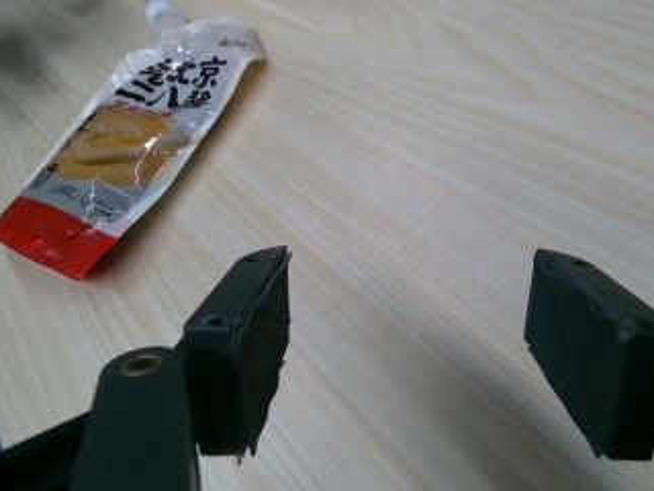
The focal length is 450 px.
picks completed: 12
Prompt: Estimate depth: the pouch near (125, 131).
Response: 0.218 m

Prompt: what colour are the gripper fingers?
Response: The gripper fingers are black.

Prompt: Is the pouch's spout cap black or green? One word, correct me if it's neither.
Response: White

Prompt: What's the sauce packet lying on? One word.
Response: Table

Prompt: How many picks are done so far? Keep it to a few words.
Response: 12 picks done

